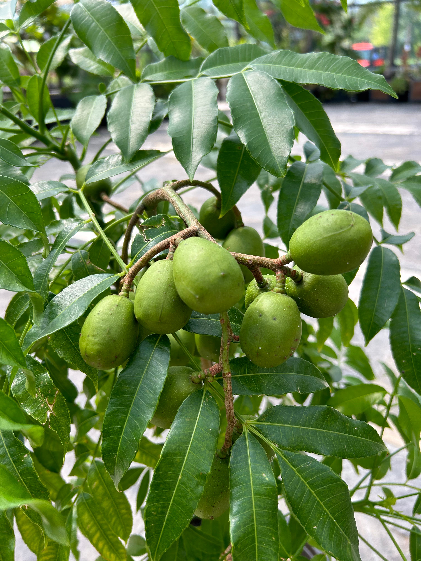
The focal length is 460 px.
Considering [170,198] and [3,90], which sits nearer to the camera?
[170,198]

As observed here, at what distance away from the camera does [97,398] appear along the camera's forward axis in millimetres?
570

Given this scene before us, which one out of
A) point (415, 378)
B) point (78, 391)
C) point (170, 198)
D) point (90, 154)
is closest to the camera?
point (170, 198)

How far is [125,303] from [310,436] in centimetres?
18

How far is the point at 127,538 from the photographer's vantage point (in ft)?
1.71

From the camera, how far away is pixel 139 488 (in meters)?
0.71

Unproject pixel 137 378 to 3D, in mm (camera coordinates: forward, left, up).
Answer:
(344, 55, -73)

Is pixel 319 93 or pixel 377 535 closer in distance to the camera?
pixel 377 535

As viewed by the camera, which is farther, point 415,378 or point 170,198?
point 415,378

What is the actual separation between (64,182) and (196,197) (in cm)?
103

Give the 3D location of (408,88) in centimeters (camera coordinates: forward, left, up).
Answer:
(684, -294, 285)

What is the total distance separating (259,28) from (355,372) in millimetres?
1451

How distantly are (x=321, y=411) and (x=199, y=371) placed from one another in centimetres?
10

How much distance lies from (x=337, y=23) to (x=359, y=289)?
260 inches

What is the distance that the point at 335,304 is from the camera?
0.36 m

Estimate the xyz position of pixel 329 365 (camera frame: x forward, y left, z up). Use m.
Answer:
(0.81, -0.21, -0.15)

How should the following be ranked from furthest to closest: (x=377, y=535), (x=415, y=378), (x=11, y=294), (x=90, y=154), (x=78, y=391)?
(x=90, y=154), (x=11, y=294), (x=377, y=535), (x=78, y=391), (x=415, y=378)

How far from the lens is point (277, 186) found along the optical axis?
0.64 metres

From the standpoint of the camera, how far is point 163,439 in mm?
1227

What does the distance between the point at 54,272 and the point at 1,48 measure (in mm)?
312

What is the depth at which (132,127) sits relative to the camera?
0.44 m

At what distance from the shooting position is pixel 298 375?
15.0 inches

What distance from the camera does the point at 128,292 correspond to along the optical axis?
0.37 meters
